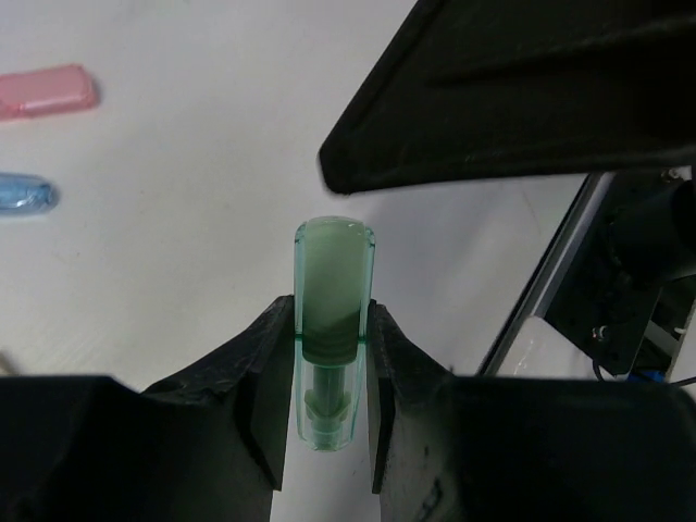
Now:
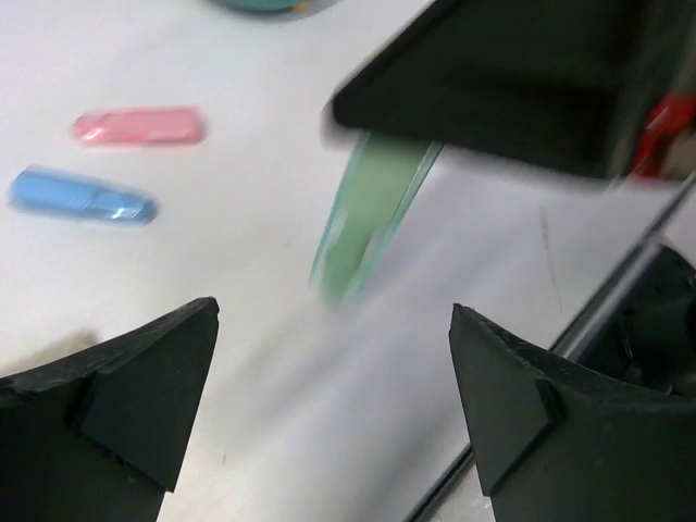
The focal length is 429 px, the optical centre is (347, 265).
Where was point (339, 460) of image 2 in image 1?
hidden
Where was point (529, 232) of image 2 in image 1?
hidden
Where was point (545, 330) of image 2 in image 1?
[526, 257]
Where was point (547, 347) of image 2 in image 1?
[531, 275]
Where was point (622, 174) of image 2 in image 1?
moved
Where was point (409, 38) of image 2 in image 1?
moved
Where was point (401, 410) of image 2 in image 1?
hidden
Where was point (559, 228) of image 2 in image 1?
hidden
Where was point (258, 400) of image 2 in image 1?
hidden
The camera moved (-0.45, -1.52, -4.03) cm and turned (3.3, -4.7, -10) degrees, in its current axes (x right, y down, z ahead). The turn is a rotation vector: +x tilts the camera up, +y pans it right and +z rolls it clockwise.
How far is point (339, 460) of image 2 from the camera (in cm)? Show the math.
In image 1: hidden, so can't triangulate
Estimated depth: about 28.1 cm
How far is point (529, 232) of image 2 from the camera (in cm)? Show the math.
In image 1: hidden, so can't triangulate
Estimated depth: about 37.2 cm
